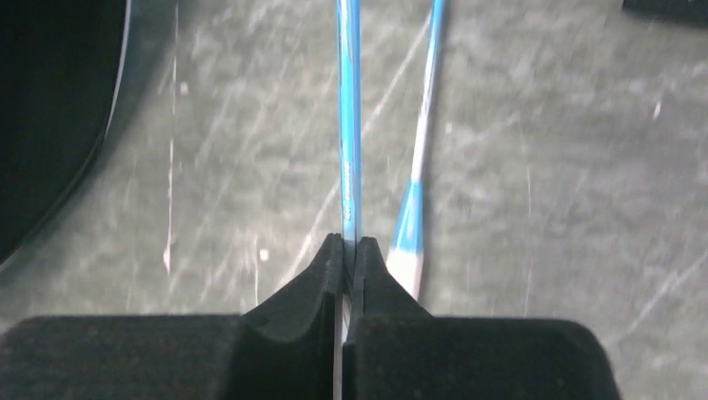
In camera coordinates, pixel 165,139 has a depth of thirty-three centimetres.
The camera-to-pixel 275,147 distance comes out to thirty-one centimetres.
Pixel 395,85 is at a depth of twenty-eight centimetres.
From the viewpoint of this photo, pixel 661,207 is twenty-six centimetres away.
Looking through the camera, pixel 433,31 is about twenty-seven centimetres away.
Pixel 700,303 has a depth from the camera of twenty-seven centimetres.
